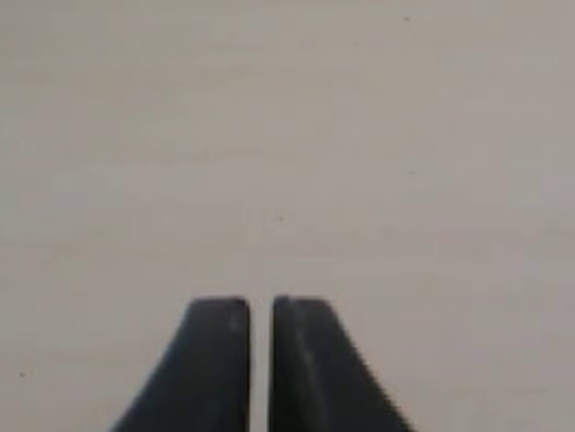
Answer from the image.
Input: closest to cam between pixel column 317, row 357 and pixel column 287, row 70?
[A] pixel column 287, row 70
[B] pixel column 317, row 357
Output: [B]
Input: Guess how far pixel column 280, row 359 is from the lens.
[A] 0.6 in
[B] 2.1 in
[C] 1.1 in
[D] 4.1 in
Output: [D]
Input: What's farther from the viewpoint: pixel column 22, row 3 or pixel column 513, row 211?
[A] pixel column 513, row 211
[B] pixel column 22, row 3
Output: [B]
Input: camera to pixel column 11, row 229 distance pls
[A] 18.3 in
[B] 12.0 in
Output: [A]
Input: Tell me the distance between pixel column 11, row 229 and pixel column 287, row 70.
[A] 3.8 in
[B] 2.0 in
[C] 7.3 in
Output: [C]
